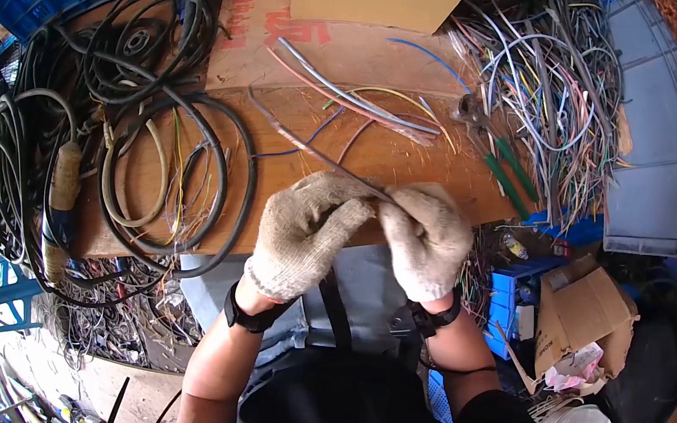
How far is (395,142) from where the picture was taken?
31.1 centimetres

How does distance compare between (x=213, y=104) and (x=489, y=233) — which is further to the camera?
(x=489, y=233)

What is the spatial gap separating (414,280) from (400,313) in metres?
0.06

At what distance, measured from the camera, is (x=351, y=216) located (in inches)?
8.36

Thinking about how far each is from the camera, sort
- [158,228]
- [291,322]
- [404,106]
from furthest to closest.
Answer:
1. [291,322]
2. [404,106]
3. [158,228]

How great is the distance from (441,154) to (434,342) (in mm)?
252

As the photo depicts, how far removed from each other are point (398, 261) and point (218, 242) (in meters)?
0.19

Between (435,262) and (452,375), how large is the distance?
0.23 m

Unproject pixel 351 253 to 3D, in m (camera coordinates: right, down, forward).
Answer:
(0.023, 0.075, 0.474)

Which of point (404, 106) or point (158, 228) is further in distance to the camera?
point (404, 106)

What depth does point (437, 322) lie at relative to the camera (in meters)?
0.28

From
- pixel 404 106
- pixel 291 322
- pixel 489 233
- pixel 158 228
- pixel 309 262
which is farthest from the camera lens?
pixel 489 233

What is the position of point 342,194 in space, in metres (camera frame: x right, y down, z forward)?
(0.003, -0.014, 0.212)

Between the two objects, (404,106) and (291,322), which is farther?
(291,322)

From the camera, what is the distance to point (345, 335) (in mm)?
415

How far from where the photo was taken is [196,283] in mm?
411

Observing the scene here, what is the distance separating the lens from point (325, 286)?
44.4 cm

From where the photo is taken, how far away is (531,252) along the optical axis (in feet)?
3.73

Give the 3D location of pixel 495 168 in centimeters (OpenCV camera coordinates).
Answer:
(21.4, -5.9, 32.1)

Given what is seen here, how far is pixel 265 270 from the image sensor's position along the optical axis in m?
0.22

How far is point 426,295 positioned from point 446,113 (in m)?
0.23

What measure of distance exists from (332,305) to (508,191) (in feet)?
1.08

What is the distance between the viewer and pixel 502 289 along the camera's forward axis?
3.116ft
